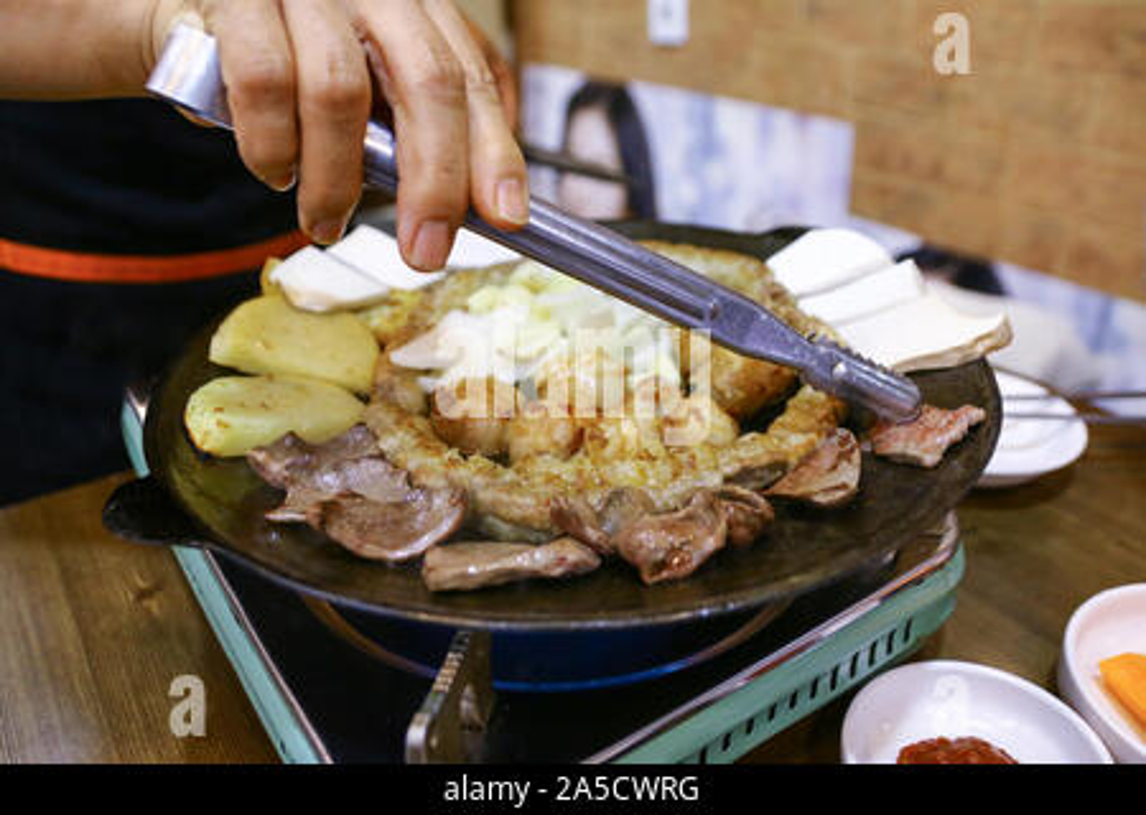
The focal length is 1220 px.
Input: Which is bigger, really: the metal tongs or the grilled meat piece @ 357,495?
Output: The metal tongs.
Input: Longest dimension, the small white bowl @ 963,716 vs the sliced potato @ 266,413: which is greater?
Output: The small white bowl.
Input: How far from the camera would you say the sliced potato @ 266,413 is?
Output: 47.1 cm.
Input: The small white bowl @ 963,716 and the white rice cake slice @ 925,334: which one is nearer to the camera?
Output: The small white bowl.
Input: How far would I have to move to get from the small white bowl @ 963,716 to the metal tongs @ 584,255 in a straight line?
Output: 21.7 cm.
